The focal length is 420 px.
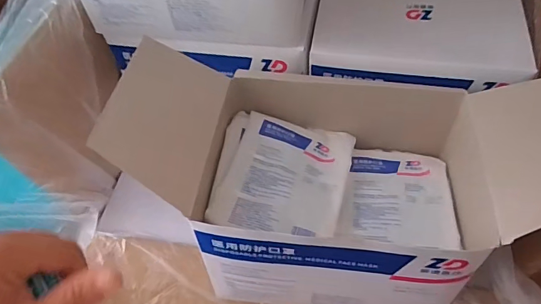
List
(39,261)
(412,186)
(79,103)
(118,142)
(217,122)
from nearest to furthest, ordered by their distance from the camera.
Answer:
(39,261)
(118,142)
(217,122)
(412,186)
(79,103)

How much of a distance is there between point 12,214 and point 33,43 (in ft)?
0.62

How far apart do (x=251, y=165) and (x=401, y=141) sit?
7.75 inches

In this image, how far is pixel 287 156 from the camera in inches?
18.54

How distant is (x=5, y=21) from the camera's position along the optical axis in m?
0.48

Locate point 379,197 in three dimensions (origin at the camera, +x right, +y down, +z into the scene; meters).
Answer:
(0.125, 0.052, 0.466)

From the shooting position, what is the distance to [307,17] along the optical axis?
1.772ft

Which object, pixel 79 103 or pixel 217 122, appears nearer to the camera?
pixel 217 122

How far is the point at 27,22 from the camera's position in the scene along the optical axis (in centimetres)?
48.1

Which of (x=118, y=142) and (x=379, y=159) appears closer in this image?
(x=118, y=142)

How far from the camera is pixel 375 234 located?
43.8 centimetres

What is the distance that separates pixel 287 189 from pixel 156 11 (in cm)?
26.1

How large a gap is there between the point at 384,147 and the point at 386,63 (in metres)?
0.10

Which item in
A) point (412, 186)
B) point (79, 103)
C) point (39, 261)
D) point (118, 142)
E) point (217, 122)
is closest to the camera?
point (39, 261)

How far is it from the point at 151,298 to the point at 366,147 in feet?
1.12

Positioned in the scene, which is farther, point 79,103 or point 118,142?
point 79,103

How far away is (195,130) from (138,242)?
216 millimetres

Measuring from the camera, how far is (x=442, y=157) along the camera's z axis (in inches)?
20.22

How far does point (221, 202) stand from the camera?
0.42 m

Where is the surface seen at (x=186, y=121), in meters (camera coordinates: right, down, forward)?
(-0.080, -0.029, 0.407)

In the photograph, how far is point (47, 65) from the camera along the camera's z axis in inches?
19.25

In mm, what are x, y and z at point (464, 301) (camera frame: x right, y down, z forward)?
(230, 176, 472)

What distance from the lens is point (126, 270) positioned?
54.2 cm
